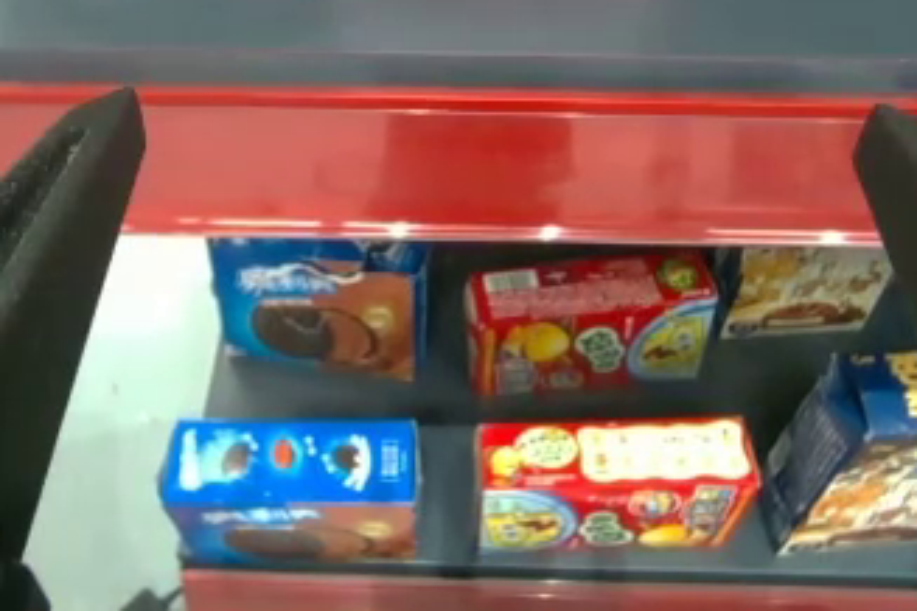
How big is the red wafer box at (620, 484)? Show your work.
Actual size ≈ 14.7 cm
Endpoints: (484, 486), (758, 482)
Apparent size = √((758 - 484)² + (486 - 482)²) = 274 px
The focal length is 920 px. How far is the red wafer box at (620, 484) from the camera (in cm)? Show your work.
Distance = focal length · actual size / apparent size = 920 · 14.7 / 274 = 49.4 cm
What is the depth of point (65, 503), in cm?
114.1
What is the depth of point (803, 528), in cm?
51.1
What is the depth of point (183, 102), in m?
0.229
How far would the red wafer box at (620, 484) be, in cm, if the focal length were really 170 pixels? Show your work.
Distance = focal length · actual size / apparent size = 170 · 14.7 / 274 = 9.1 cm
